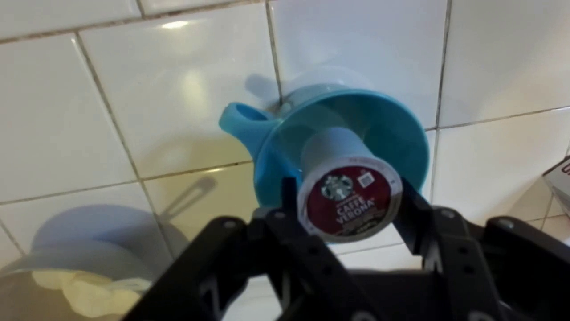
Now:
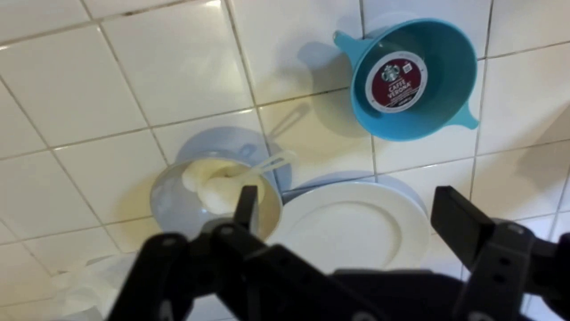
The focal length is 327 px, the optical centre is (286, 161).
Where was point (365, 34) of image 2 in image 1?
[283, 95]
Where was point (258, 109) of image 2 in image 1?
[143, 183]
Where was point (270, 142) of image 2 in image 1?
[163, 223]
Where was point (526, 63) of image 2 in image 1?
[484, 135]
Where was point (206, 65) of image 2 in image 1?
[59, 127]
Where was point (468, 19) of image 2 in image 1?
[415, 81]
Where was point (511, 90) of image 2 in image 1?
[467, 164]
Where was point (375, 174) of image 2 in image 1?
hidden
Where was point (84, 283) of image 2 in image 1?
out of view
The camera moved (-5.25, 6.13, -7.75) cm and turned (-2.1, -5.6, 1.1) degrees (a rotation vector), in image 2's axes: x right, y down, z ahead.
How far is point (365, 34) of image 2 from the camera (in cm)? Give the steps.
Match in image 1: (283, 95)
Lens distortion: small
Corrected for the turn = (283, 95) rotated by (2.1, 5.6, -1.1) degrees = (314, 82)
Parallax in x = 314 − 365 = -51 px
Pixels from centre = 314 − 286 = 28 px
Depth = (focal length × move right − pixels from centre × move ahead) / parallax = (327 × (-5.25) − 28 × (-7.75)) / (-51) = (-1716.75 − (-217)) / (-51) = -1499.75 / (-51) = 29.4 cm
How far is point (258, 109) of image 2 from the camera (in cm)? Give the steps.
Match in image 1: (143, 183)
Lens distortion: small
Corrected for the turn = (143, 183) rotated by (2.1, 5.6, -1.1) degrees = (180, 173)
Parallax in x = 180 − 258 = -78 px
Pixels from centre = 180 − 286 = -106 px
Depth = (focal length × move right − pixels from centre × move ahead) / parallax = (327 × (-5.25) − (-106) × (-7.75)) / (-78) = (-1716.75 − 821.5) / (-78) = -2538.25 / (-78) = 32.5 cm
